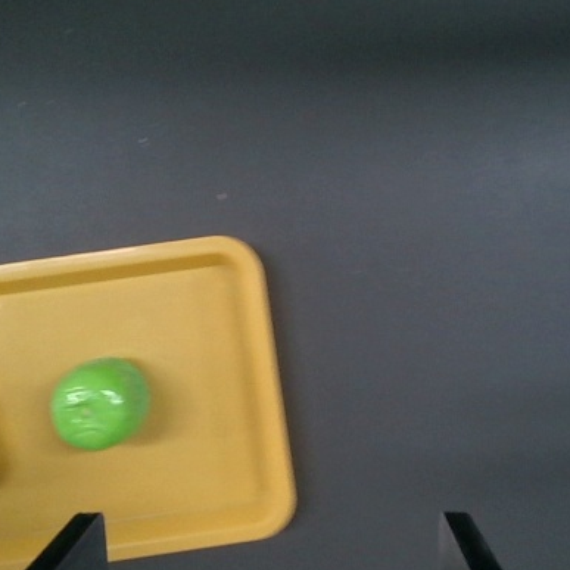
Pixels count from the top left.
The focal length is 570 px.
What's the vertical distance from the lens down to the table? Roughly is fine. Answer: 51 centimetres.
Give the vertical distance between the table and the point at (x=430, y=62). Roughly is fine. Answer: 0 centimetres.
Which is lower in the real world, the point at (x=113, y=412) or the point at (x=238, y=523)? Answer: The point at (x=238, y=523).
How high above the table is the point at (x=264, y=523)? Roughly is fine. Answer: 2 centimetres.
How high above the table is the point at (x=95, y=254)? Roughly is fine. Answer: 3 centimetres.
